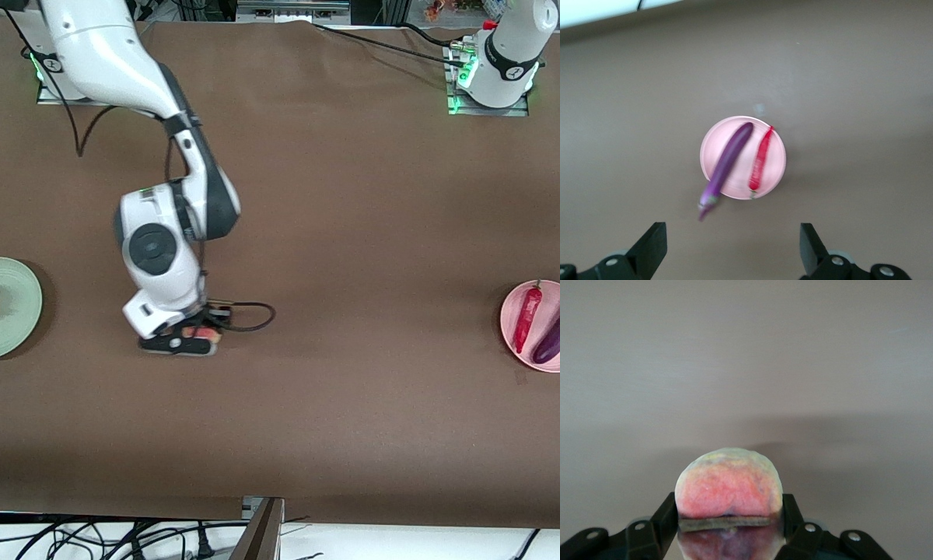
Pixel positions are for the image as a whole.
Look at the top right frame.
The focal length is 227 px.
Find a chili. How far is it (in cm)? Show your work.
Pixel: (761, 161)
Endpoints: (753, 190), (767, 130)
Size in pixels = sqrt((767 - 753)^2 + (190 - 130)^2) = 62 px
Real size: about 14.4 cm
Depth = focal length * real size / size in pixels = 227 * 14.4 / 62 = 52.7 cm
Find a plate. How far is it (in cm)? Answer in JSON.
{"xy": [779, 158], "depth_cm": 52.4}
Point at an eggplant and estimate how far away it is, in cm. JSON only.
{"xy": [729, 160], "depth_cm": 50.9}
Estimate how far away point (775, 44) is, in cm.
51.4
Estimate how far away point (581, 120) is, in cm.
58.1
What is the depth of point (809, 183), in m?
0.542
